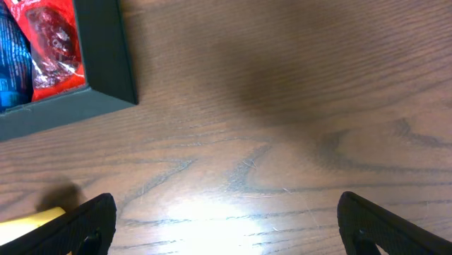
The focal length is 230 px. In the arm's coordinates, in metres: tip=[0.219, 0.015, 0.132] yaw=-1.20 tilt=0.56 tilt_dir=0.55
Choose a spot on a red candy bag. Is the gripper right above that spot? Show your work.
Red candy bag: pixel (44, 17)
Going straight down, the gripper lands at: (240, 177)
Gap right in the image ≈ -0.191 m
Gap up in the image ≈ 0.159 m
Image right, in the arm's axes = (cos(yaw), sin(yaw)) = (cos(-1.20), sin(-1.20)) = (0.362, -0.932)
Image up, in the arm's axes = (-sin(yaw), cos(yaw)) = (0.932, 0.362)
Move = gap right × image right + gap up × image up = -0.191 × (0.362, -0.932) + 0.159 × (0.932, 0.362) = (0.079, 0.236) m
Goal = tip + move = (0.219, 0.015) + (0.079, 0.236) = (0.298, 0.251) m
Distance to move = √(0.079² + 0.236²) = 0.249 m
Lined up (within 0.02 m)? 0.249 ≥ 0.02, so no
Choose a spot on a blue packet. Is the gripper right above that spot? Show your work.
Blue packet: pixel (16, 88)
Going straight down, the gripper lands at: (240, 177)
Gap right in the image ≈ -0.239 m
Gap up in the image ≈ 0.093 m
Image right, in the arm's axes = (cos(yaw), sin(yaw)) = (cos(-1.20), sin(-1.20)) = (0.362, -0.932)
Image up, in the arm's axes = (-sin(yaw), cos(yaw)) = (0.932, 0.362)
Move = gap right × image right + gap up × image up = -0.239 × (0.362, -0.932) + 0.093 × (0.932, 0.362) = (0.000, 0.256) m
Goal = tip + move = (0.219, 0.015) + (0.000, 0.256) = (0.219, 0.271) m
Distance to move = √(0.000² + 0.256²) = 0.256 m
Lined up (within 0.02 m)? 0.256 ≥ 0.02, so no
